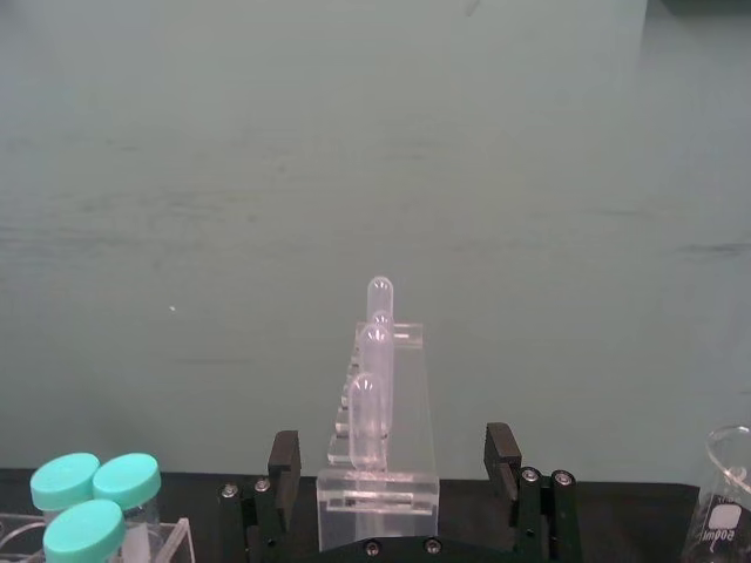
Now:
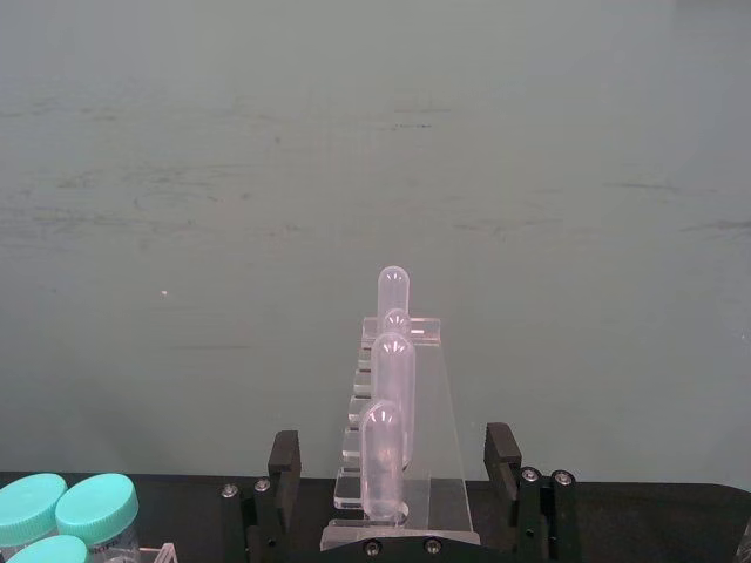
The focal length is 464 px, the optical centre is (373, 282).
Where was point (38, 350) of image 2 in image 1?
[47, 363]
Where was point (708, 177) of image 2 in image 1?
[670, 203]
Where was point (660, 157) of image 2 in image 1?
[626, 185]
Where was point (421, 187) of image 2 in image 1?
[410, 210]
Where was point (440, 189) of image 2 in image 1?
[427, 213]
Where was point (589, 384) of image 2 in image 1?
[570, 395]
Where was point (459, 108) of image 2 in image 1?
[443, 140]
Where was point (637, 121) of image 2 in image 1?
[604, 152]
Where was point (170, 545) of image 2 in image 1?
[185, 520]
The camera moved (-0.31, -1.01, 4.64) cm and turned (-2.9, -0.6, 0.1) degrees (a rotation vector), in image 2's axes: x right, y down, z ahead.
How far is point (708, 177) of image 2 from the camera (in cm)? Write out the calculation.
In image 1: (670, 203)
Lens distortion: small
Without the rotation = (670, 203) rotated by (2.9, 0.6, -0.1) degrees = (680, 177)
Shift in x = 680 - 708 = -28 px
Pixels from centre = 680 - 373 = 307 px
Depth = (focal length * move right - pixels from centre * move ahead) / shift = (464 * (-0.31) - 307 * 4.64) / (-28) = (-143.84 - 1424.48) / (-28) = -1568.32 / (-28) = 56.0 cm
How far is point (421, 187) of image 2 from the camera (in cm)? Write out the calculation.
In image 1: (410, 210)
Lens distortion: small
Without the rotation = (410, 210) rotated by (2.9, 0.6, -0.1) degrees = (415, 186)
Shift in x = 415 - 421 = -6 px, too small to triangulate
Depth ~ 57.1 cm
